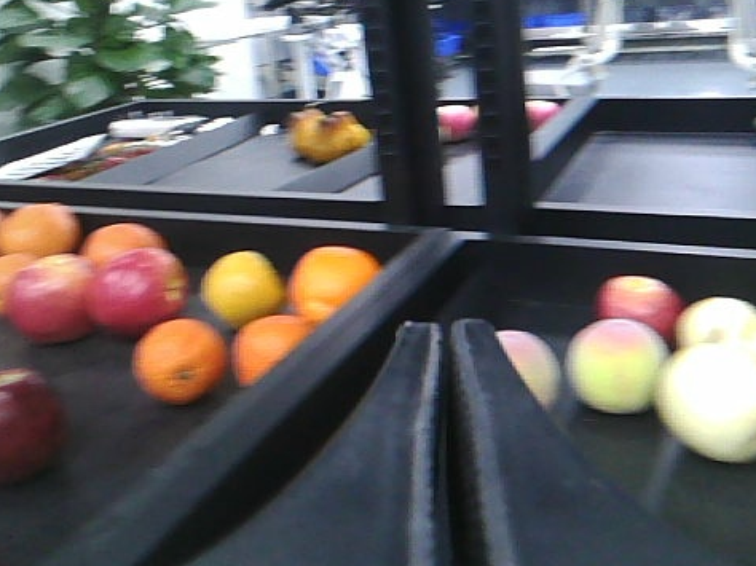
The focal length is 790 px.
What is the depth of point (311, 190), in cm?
129.5
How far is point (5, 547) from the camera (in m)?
0.55
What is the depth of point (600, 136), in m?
1.56
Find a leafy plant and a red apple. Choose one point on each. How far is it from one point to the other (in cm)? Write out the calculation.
Leafy plant: at (90, 34), depth ≈ 274.2 cm
Red apple: at (13, 412), depth ≈ 59.6 cm
Gap in the image plane ≈ 111.9 cm
Depth gap = 274.2 − 59.6 = 214.6 cm
Straight-line distance = √(gap in the image plane² + depth gap²) = √(111.9² + 214.6²) = 242.0 cm
